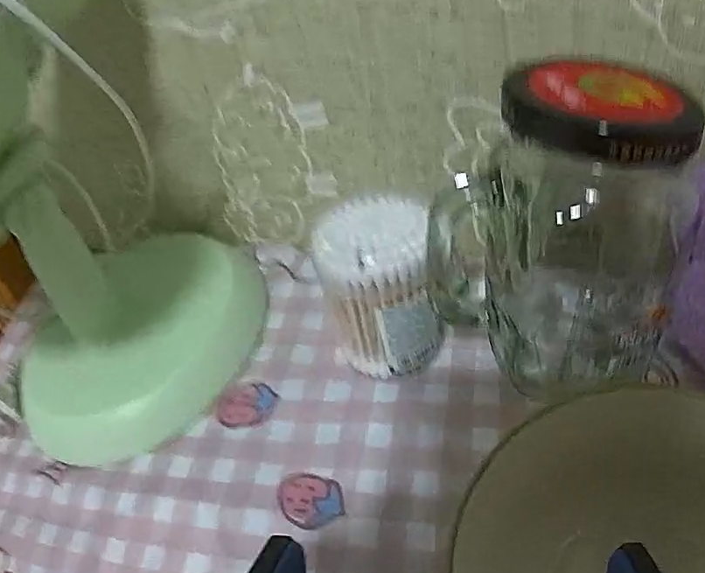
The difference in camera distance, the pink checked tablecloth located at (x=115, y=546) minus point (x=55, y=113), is -11.0 centimetres.
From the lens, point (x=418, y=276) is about 22.1 centimetres away.
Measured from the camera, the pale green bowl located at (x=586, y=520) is 14.9 centimetres away.
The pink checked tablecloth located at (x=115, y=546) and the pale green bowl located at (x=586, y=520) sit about 20.8 centimetres from each other.
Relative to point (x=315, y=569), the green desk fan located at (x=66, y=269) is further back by 7.0 centimetres.
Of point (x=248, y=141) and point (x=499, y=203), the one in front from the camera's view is point (x=499, y=203).
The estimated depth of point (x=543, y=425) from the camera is 15.0 centimetres.
